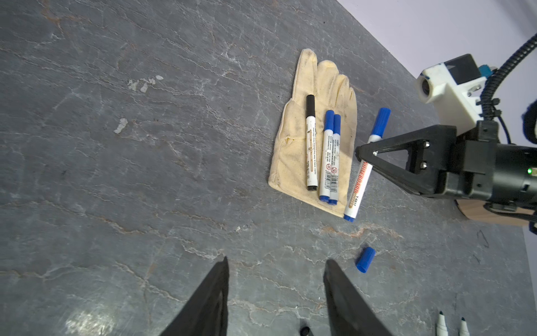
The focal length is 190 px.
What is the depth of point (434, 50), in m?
0.448
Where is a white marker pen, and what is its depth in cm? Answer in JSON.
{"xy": [329, 118], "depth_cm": 30.0}
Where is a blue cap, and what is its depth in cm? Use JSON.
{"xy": [364, 261], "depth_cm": 26.8}
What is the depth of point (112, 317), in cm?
15.9
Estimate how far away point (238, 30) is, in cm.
29.1
